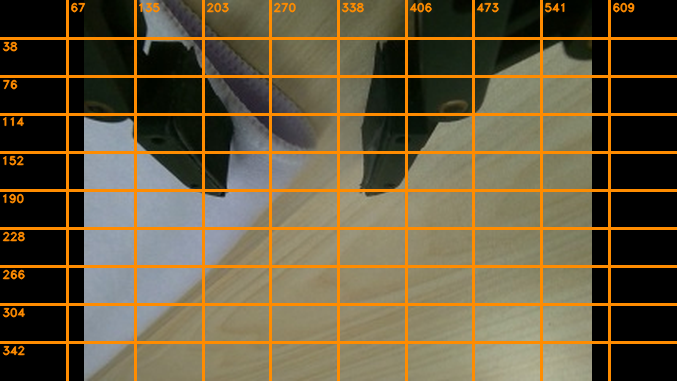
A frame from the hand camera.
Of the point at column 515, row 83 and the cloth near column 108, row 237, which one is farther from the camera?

The cloth near column 108, row 237, I'd say.

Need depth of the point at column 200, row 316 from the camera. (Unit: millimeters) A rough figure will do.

Around 200 mm.

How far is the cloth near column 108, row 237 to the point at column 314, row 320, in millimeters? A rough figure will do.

About 122 mm, straight-line.

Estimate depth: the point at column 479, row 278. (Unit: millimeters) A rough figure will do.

That's 142 mm.

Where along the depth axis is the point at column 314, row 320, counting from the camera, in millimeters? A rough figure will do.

178 mm or so.

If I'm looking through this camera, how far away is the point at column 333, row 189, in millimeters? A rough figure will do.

The point at column 333, row 189 sits about 140 mm away.

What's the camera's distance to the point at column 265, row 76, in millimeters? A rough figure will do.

Roughly 116 mm.

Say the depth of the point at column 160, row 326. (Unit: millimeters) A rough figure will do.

Maybe 216 mm.

